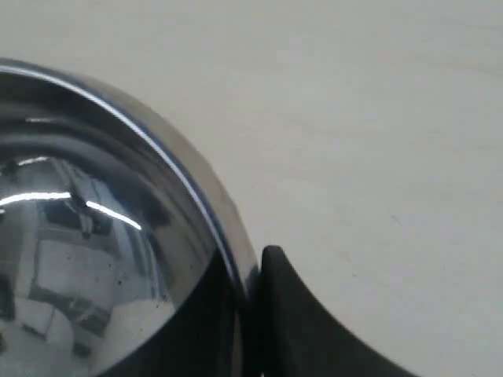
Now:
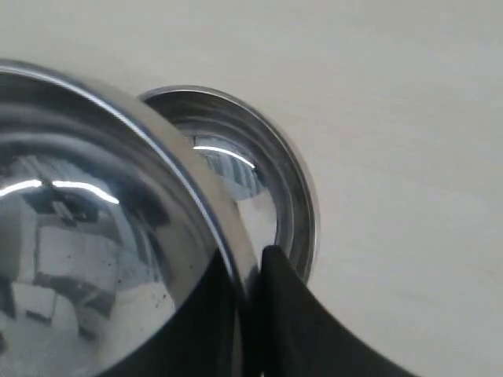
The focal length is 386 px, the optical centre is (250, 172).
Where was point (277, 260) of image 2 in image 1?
on the gripper
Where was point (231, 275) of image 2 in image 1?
on the gripper
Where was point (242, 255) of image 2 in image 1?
on the gripper
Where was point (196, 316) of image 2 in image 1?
on the gripper
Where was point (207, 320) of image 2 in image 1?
on the gripper
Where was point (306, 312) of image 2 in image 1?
on the gripper
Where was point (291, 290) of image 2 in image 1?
on the gripper
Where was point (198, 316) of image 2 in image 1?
on the gripper
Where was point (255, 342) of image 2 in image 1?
on the gripper
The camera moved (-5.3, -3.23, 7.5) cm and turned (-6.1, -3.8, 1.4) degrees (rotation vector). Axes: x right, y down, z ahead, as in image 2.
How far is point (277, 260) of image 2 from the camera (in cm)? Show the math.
Same point in image 1: it moves with the camera, so can't triangulate
Estimated depth ≈ 10.5 cm
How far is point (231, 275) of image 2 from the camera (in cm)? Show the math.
Same point in image 1: it moves with the camera, so can't triangulate
Estimated depth ≈ 9.6 cm
